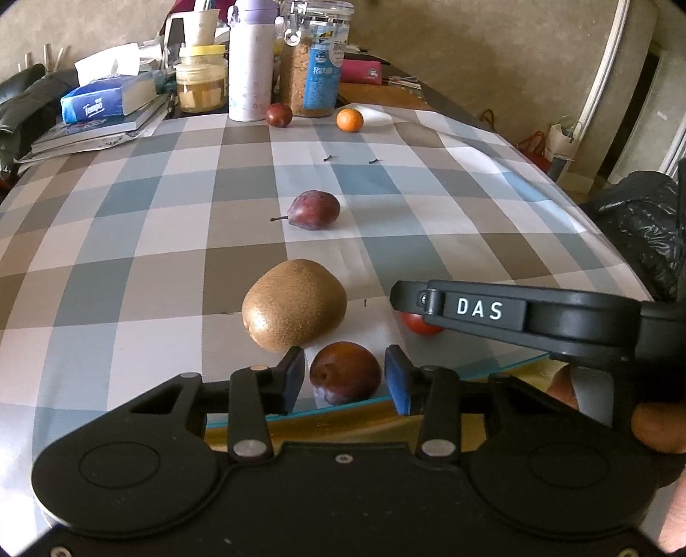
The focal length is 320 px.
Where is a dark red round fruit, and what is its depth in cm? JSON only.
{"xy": [279, 115], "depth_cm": 39.3}
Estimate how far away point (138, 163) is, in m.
0.317
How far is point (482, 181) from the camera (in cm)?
39.5
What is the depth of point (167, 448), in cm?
5.3
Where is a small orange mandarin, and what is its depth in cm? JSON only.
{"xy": [348, 118], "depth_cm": 41.3}
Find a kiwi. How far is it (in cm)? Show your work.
Pixel: (296, 302)
Edge pixels: (248, 332), (335, 278)
Span in pixels = sqrt((335 - 248)^2 + (332 - 278)^2) = 102 px
Real span: about 5.7 cm
Distance from the camera = focal length * real span / span in pixels = 320 * 5.7 / 102 = 17.9 cm
